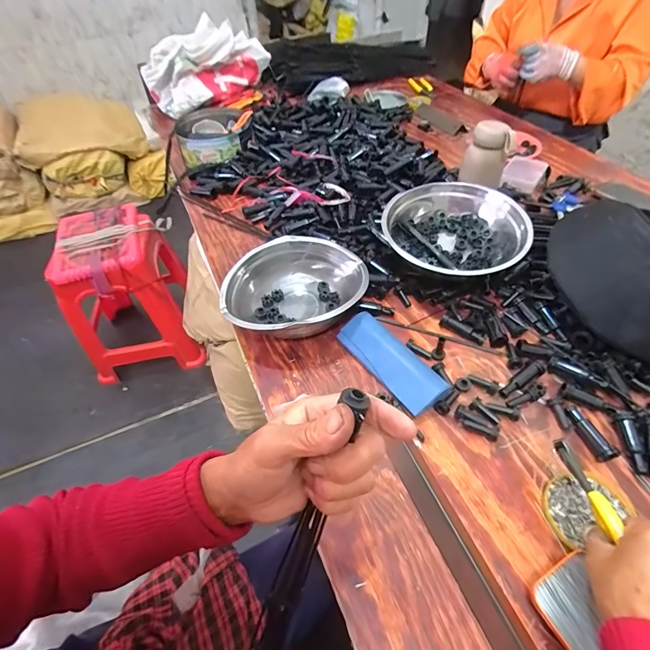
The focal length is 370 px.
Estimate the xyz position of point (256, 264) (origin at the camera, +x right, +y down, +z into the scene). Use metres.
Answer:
(-0.111, -0.098, 0.600)

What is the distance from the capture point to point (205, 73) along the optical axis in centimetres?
111.3

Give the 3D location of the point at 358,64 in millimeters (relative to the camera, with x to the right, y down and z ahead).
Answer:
(115, -903, 1287)

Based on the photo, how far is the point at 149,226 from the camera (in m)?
1.250

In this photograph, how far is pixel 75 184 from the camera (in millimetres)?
2005

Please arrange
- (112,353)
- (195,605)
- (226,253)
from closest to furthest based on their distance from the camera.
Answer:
(195,605)
(226,253)
(112,353)

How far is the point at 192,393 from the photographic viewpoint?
1.363 metres

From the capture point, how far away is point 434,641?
1.076 feet

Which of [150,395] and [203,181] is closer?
[203,181]

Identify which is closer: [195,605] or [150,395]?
[195,605]

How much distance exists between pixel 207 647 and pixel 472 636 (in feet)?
0.904

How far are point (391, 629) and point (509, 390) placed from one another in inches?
11.69

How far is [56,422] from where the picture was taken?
133.8 cm

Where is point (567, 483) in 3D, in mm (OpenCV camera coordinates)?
(264, 172, 404)

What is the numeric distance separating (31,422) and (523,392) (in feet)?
5.257

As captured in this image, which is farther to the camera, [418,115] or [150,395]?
[150,395]

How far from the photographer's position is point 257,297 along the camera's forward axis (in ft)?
1.942

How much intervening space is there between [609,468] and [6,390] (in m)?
1.952

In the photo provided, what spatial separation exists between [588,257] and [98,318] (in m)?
1.764

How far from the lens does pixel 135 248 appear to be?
1198 mm

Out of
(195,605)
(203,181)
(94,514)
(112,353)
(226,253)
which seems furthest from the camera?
(112,353)

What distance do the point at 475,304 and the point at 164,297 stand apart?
3.322 feet

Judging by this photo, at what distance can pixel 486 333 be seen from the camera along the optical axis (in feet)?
1.780
